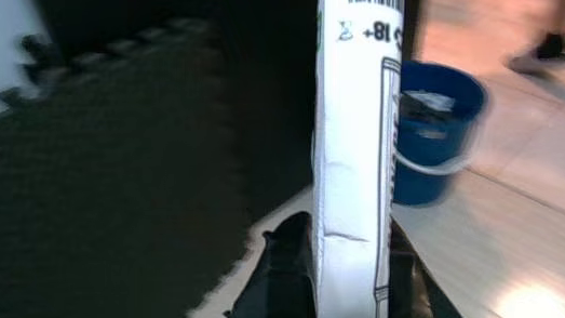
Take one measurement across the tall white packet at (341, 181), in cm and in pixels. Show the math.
Real size ≈ 1.2 cm
Opposite edges: (314, 181), (392, 181)
Apparent size = 392 - 314 = 78 px
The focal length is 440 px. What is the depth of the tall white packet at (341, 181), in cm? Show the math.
Depth = focal length · real size / apparent size = 440 · 1.2 / 78 = 6.8 cm
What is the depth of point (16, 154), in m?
0.54
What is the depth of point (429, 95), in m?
1.12
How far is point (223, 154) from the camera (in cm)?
84.7
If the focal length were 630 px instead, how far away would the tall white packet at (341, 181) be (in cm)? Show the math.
Depth = focal length · real size / apparent size = 630 · 1.2 / 78 = 9.7 cm
